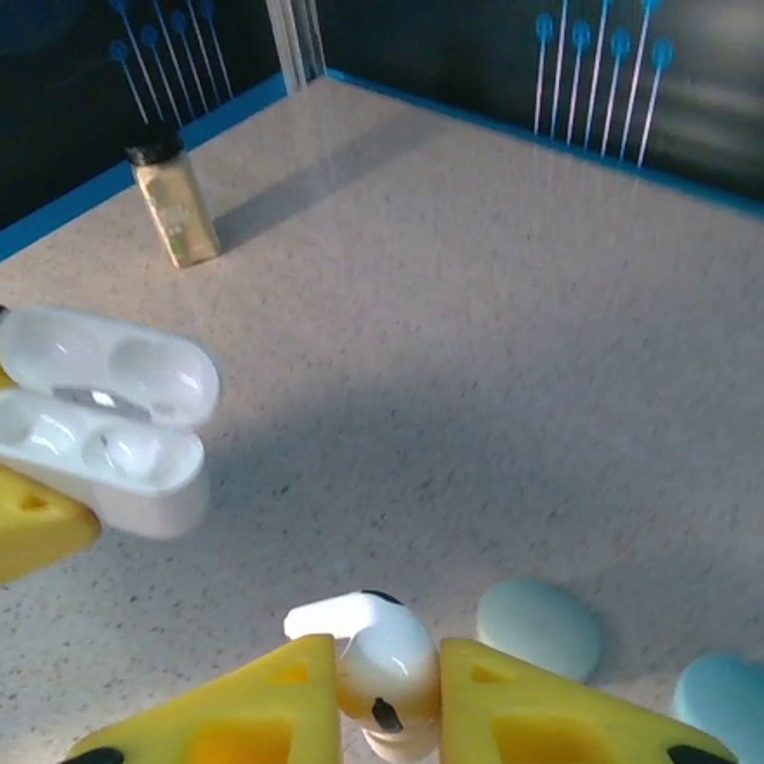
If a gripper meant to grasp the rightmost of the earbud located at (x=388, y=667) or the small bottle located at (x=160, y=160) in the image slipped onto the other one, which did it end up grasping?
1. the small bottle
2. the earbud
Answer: 1
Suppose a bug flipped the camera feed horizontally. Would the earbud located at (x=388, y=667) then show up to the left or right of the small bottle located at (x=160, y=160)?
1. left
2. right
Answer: 1
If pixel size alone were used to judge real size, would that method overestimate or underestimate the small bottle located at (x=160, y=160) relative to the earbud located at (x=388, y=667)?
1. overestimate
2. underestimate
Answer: 2
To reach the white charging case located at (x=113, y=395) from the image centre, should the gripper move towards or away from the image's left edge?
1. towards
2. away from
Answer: 1
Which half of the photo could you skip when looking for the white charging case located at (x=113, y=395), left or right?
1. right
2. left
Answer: 1
